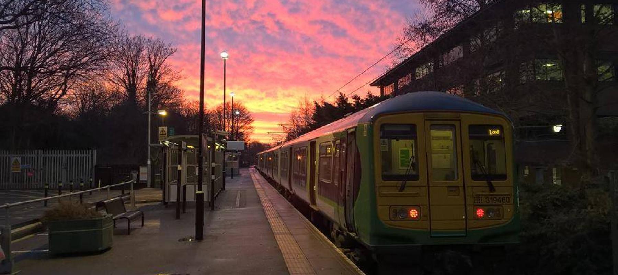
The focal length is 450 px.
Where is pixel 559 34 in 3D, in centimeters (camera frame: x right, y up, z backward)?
(774, 318, -1380)

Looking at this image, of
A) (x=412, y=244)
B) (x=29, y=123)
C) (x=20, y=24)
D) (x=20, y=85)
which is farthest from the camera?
(x=29, y=123)

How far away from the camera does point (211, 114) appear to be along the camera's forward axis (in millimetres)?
77062

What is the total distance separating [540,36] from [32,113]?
98.5 ft

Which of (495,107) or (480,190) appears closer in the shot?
(480,190)

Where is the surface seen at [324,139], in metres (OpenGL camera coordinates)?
(0.36, -0.04, -10.59)

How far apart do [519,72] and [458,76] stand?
2.13 metres

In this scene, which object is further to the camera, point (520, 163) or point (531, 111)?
point (520, 163)

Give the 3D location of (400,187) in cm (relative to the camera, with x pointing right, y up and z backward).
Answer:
(131, -71, -638)

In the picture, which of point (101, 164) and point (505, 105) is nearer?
point (505, 105)

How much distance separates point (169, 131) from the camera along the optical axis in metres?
31.5

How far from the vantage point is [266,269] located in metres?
6.94

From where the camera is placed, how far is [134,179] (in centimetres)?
2748

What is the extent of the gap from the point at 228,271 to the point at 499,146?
4.54m

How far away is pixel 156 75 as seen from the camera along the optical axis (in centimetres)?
5484

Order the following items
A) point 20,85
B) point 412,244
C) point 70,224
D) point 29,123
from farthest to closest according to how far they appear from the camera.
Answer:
point 29,123, point 20,85, point 70,224, point 412,244

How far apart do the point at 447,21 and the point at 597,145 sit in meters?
7.34

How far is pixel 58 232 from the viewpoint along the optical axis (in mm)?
7738

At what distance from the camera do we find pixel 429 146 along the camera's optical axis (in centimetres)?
658

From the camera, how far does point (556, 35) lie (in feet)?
45.0

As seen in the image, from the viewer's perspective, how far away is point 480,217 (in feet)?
21.3

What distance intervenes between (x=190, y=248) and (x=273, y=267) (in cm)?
232

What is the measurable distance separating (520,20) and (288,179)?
11.2 meters
